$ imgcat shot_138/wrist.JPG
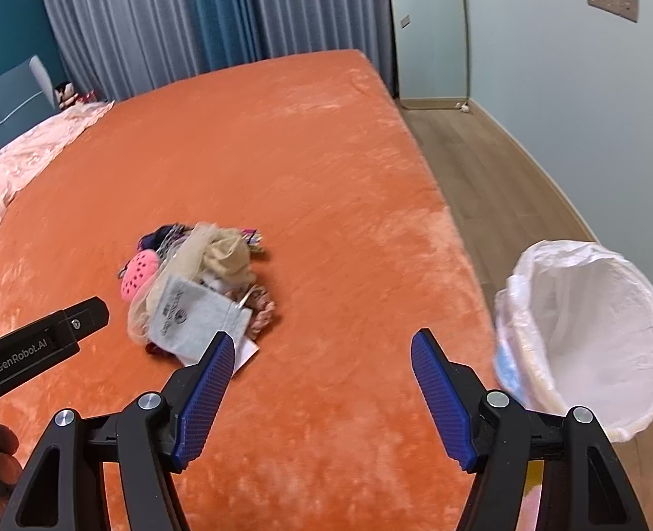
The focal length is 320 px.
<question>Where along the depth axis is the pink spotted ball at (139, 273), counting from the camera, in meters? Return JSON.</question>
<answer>{"result_m": 0.345}</answer>
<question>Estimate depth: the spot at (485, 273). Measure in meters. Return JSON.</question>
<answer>{"result_m": 0.950}</answer>
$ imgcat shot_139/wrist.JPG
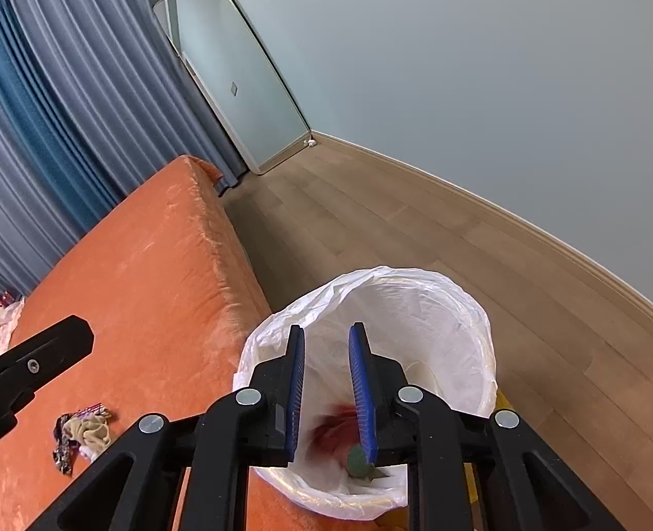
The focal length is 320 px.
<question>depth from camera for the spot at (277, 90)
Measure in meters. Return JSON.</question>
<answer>{"result_m": 1.926}</answer>
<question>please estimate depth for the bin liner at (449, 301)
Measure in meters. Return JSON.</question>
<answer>{"result_m": 0.304}</answer>
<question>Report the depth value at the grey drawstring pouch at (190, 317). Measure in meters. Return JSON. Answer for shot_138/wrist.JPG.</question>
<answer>{"result_m": 0.303}</answer>
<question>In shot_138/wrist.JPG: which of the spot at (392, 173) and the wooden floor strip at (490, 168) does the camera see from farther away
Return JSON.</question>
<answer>{"result": "wooden floor strip at (490, 168)"}</answer>
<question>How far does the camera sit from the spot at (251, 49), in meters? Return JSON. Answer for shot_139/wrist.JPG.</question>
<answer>{"result_m": 1.721}</answer>
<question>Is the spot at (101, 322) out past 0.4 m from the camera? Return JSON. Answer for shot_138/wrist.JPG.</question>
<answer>{"result": false}</answer>
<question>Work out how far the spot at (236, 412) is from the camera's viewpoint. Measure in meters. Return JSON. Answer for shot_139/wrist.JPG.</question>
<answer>{"result_m": 0.076}</answer>
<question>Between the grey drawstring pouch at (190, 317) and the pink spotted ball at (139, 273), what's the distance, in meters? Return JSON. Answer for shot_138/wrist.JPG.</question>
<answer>{"result_m": 0.110}</answer>
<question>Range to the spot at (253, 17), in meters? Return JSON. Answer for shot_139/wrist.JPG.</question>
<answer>{"result_m": 1.513}</answer>
